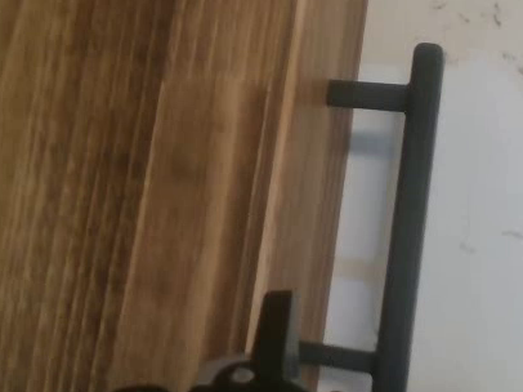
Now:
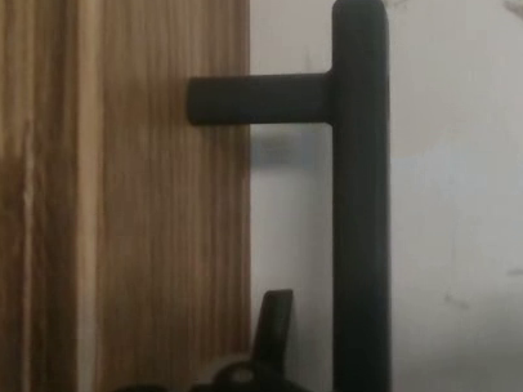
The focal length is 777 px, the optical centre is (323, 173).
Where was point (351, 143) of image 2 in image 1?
[415, 123]
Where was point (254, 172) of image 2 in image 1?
[350, 154]
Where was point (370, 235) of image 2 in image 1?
[420, 173]
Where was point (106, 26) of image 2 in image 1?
[304, 38]
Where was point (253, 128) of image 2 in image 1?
[352, 128]
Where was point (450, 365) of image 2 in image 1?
[459, 286]
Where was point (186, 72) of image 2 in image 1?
[328, 75]
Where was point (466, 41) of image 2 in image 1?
[492, 89]
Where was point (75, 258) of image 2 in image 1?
[279, 140]
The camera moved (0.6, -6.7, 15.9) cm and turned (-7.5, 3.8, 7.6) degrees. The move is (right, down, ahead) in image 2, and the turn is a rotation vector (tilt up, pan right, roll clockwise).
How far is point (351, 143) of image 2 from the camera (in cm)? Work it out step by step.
Same point in image 1: (415, 123)
Lens distortion: small
With the camera's turn undone = (415, 123) rotated by (7.5, -3.8, -7.6) degrees = (350, 12)
Disparity in y = 12 - 143 = -131 px
Pixels from centre = 12 - 173 = -161 px
Depth = (focal length * move down - pixels from centre * move ahead) / disparity = (777 * (-6.7) - (-161) * 15.9) / (-131) = (-5205.9 - (-2559.9)) / (-131) = -2646 / (-131) = 20.2 cm
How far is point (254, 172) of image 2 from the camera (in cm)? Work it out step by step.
Same point in image 1: (350, 154)
Lens distortion: small
With the camera's turn undone = (350, 154) rotated by (7.5, -3.8, -7.6) degrees = (289, 52)
Disparity in y = 52 - 172 = -120 px
Pixels from centre = 52 - 173 = -121 px
Depth = (focal length * move down - pixels from centre * move ahead) / disparity = (777 * (-6.7) - (-121) * 15.9) / (-120) = (-5205.9 - (-1923.9)) / (-120) = -3282 / (-120) = 27.4 cm
